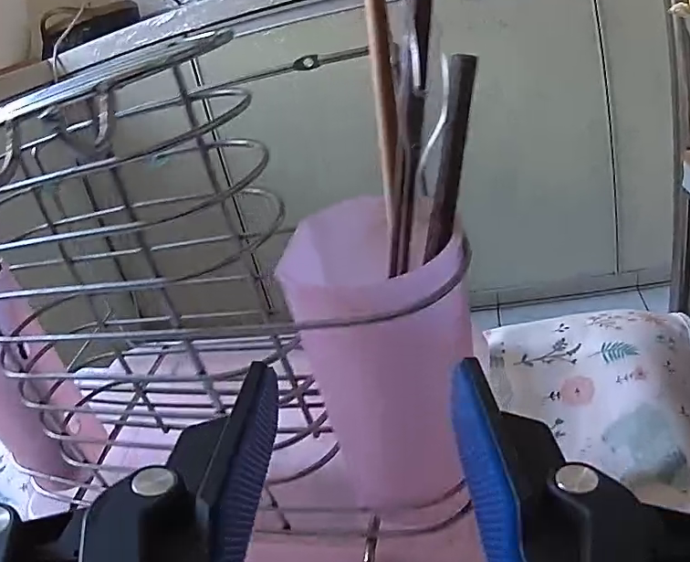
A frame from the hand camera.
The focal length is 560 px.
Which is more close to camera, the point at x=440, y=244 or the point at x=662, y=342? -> It looks like the point at x=440, y=244 is nearer.
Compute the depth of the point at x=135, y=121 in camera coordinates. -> Depth: 112.1 cm.
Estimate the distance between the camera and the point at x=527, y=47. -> About 90.6 cm from the camera.
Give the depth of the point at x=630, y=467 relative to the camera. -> Estimated at 24.0 cm.
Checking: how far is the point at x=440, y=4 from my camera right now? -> The camera is 89.9 cm from the point at x=440, y=4.
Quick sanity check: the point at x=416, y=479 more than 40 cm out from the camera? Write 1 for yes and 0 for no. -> 0
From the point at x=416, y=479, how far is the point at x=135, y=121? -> I'd say 111.9 cm.
